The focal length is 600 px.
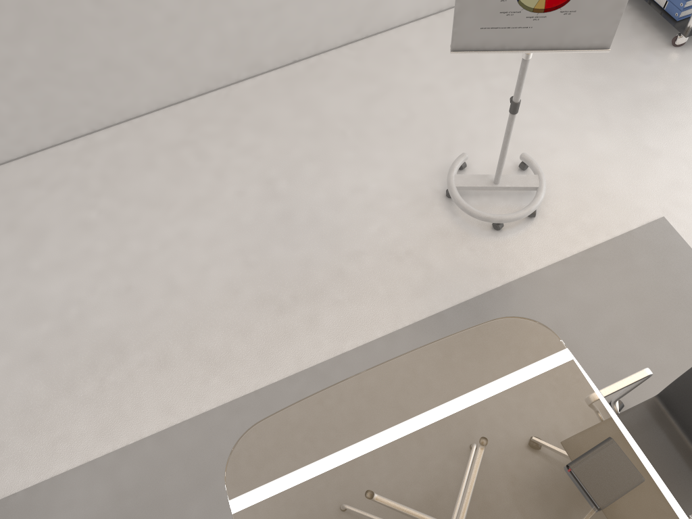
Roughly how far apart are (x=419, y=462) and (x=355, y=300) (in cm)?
125

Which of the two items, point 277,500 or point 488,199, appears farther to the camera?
point 488,199

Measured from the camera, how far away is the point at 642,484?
1.96 meters

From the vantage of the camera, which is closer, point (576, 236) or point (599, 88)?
point (576, 236)

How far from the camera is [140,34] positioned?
138 inches

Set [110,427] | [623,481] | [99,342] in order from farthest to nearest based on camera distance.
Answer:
[99,342], [110,427], [623,481]

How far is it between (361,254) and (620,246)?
139 centimetres

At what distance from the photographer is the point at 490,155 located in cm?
360

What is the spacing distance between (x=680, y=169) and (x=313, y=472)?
109 inches

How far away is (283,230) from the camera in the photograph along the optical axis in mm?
3432

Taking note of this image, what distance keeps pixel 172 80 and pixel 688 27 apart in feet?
10.8

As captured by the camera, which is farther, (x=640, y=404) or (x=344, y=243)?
(x=344, y=243)

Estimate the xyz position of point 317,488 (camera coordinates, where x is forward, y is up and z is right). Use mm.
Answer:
(2022, -772, -95)

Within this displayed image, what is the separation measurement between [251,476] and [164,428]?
1011mm

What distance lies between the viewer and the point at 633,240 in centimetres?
324

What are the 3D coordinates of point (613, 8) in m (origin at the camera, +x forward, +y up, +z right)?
(2.36, 0.99, 1.05)

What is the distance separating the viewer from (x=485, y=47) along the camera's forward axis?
256cm

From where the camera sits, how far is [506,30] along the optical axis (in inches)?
97.4

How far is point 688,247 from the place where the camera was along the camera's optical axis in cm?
319

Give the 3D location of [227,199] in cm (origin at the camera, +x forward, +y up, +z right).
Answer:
(357, 36, -71)

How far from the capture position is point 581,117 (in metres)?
3.70

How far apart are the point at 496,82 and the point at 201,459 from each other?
2878mm

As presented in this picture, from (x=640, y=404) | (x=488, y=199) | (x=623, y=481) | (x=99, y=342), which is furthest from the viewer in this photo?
(x=488, y=199)
